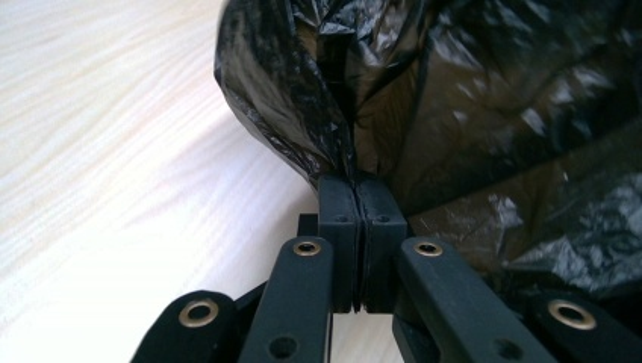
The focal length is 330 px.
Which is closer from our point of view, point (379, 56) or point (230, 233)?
point (379, 56)

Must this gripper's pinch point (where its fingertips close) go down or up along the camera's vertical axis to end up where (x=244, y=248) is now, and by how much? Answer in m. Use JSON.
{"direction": "down", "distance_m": 0.035}

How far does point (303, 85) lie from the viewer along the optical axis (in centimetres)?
9.5

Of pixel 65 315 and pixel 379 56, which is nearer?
pixel 379 56

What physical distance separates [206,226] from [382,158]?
143 mm

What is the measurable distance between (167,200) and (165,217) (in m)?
0.013

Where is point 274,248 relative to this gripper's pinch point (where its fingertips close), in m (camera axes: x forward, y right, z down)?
(0.095, -0.039, 0.035)

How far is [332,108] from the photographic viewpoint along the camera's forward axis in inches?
3.75

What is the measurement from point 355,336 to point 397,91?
0.138m

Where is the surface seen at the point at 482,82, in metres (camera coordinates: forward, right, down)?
(0.097, 0.048, -0.030)

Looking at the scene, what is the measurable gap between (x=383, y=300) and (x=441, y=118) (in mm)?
58

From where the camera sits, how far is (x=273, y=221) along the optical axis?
0.724ft

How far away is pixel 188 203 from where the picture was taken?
22.3 cm

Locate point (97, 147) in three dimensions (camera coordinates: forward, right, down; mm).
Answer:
(246, -168, -26)

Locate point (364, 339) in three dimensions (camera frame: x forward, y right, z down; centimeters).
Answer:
(18.1, 2.4, 8.7)

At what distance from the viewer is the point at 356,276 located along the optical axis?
0.085 meters

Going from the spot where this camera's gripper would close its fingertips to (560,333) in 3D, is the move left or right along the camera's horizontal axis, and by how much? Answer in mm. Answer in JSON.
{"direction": "right", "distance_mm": 28}

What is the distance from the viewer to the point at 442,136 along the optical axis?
105 millimetres

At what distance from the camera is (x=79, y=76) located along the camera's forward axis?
29.3 cm

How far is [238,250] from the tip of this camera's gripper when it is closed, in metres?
0.117

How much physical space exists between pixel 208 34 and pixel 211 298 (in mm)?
360

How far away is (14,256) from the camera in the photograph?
0.190 metres

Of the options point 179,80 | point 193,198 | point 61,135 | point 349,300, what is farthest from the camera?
point 179,80

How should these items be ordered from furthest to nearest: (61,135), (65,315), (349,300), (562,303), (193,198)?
(61,135) → (193,198) → (65,315) → (349,300) → (562,303)

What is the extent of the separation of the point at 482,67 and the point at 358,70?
0.120ft

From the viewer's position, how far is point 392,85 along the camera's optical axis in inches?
4.14

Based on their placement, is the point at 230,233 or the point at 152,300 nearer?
the point at 152,300
